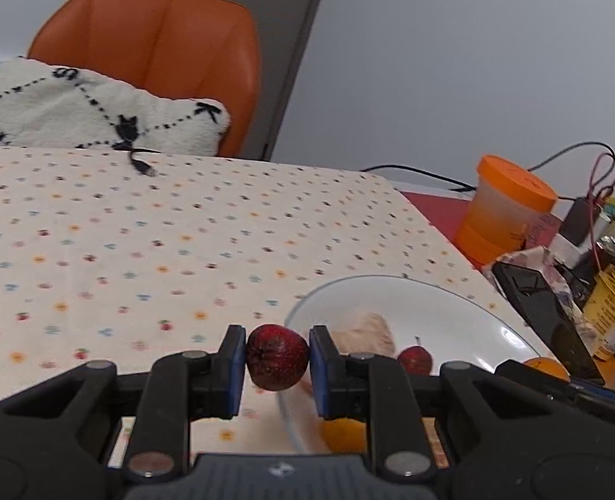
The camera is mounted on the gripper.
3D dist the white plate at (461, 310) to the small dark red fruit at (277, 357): 21 cm
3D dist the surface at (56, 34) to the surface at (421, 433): 90 cm
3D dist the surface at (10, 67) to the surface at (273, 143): 136 cm
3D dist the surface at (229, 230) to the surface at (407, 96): 102 cm
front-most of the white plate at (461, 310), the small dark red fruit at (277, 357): the small dark red fruit
